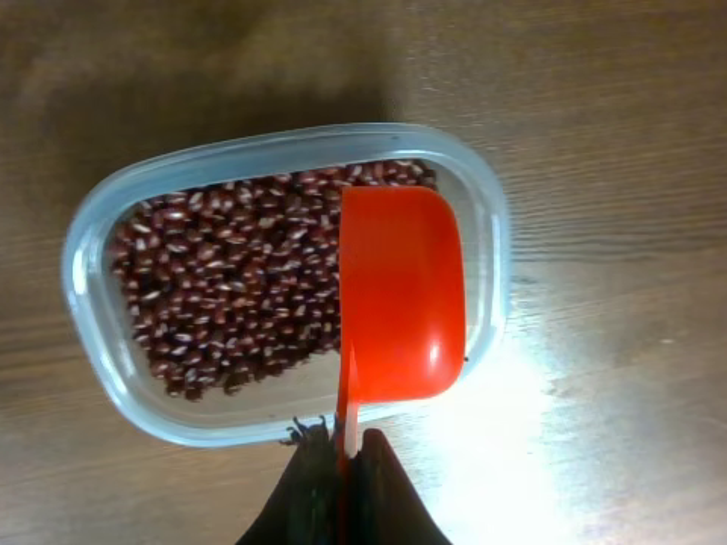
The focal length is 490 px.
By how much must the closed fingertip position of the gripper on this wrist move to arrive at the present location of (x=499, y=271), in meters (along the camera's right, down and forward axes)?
(0.055, -0.035, 0.097)

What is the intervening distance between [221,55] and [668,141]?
23.3 cm

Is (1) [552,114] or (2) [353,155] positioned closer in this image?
(2) [353,155]

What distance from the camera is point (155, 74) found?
0.207m

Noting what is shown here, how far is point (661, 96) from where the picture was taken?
0.833ft

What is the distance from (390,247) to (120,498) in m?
0.279

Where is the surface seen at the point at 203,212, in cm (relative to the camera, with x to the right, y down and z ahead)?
(-6.0, -2.2, 18.3)

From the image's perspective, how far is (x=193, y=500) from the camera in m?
0.308

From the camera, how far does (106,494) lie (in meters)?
0.293

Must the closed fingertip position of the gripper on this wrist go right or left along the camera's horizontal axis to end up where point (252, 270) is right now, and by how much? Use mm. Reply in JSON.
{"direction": "left", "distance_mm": 43}

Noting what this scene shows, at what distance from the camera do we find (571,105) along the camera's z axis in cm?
24.6

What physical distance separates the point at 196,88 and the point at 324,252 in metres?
0.091

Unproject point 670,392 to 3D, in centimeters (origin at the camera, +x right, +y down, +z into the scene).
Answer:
(21.4, 8.4, 34.6)

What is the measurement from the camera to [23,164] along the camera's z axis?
8.31 inches

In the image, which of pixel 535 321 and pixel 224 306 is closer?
pixel 224 306

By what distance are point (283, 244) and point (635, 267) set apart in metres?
0.216

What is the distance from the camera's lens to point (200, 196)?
179mm

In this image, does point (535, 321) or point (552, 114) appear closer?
point (552, 114)

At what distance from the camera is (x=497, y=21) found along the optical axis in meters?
0.224

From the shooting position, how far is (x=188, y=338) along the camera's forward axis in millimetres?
197

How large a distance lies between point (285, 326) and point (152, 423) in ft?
0.215

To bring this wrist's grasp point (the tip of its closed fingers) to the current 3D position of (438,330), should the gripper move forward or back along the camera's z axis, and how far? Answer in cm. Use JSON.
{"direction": "forward", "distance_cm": 1.9}

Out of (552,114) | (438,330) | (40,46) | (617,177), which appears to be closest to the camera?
(438,330)

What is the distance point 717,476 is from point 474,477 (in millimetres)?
212

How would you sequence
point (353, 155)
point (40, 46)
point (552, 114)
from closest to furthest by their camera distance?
point (353, 155), point (40, 46), point (552, 114)

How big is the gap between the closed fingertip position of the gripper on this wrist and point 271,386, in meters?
0.136

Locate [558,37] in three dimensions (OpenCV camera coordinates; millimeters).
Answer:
(92, -111, 232)
